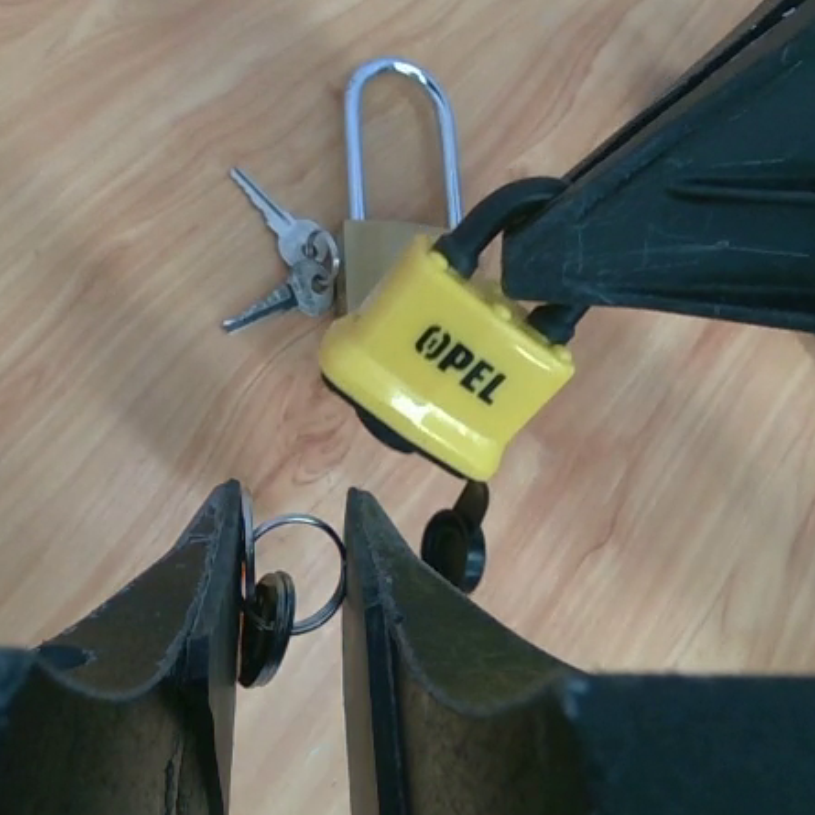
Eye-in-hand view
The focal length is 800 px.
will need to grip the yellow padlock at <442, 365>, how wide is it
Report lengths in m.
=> 0.043 metres
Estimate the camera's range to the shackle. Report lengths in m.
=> 0.298 metres
